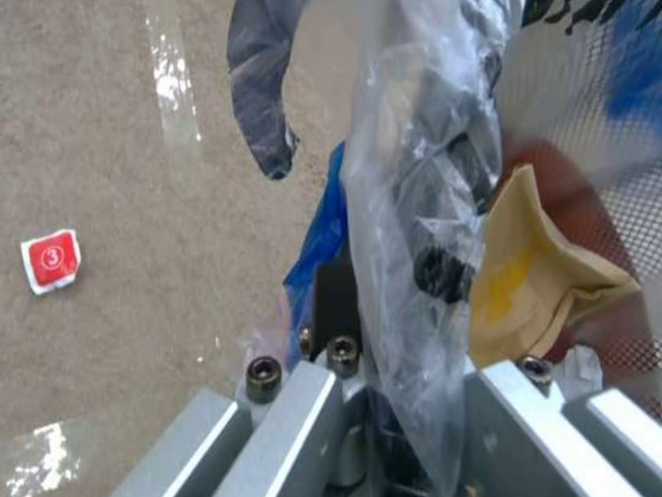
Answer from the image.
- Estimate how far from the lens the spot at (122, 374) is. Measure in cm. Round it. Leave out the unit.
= 39
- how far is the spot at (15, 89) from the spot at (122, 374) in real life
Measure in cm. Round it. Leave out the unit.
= 27
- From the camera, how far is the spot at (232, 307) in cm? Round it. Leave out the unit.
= 44
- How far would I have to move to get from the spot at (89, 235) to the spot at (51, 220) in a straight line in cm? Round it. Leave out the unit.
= 4
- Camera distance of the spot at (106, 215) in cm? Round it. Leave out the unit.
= 43
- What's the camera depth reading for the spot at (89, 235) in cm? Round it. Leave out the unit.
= 41
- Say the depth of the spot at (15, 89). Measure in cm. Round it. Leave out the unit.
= 43
